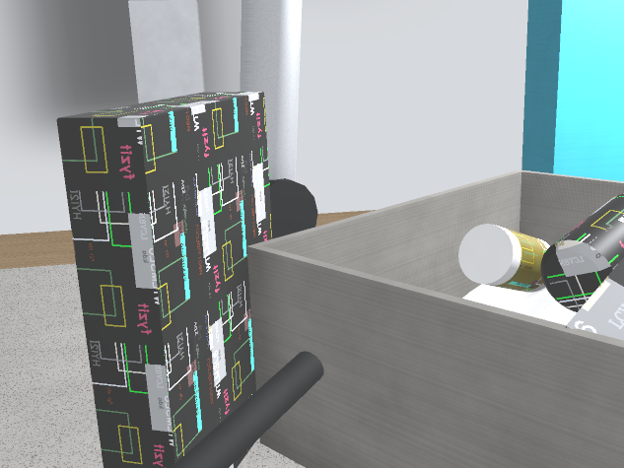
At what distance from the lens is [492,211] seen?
0.785 metres

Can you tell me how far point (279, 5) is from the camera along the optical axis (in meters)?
0.738

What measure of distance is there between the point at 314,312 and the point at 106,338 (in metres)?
0.143

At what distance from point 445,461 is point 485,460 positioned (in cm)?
3.2

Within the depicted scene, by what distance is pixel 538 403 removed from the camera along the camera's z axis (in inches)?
15.65

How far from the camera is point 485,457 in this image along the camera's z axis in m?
0.433

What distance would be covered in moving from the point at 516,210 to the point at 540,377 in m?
0.453

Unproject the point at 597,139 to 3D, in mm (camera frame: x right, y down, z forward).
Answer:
(662, -219, 1666)

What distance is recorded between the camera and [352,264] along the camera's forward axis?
2.091 feet

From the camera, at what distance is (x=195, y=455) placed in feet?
1.302

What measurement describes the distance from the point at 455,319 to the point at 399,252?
0.842ft

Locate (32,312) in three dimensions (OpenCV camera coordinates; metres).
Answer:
(-0.351, 0.099, 0.928)

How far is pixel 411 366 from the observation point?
1.514ft

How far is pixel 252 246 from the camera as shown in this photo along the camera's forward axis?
558 millimetres

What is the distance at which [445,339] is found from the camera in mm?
437

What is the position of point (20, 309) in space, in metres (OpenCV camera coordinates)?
(-0.371, 0.097, 0.941)
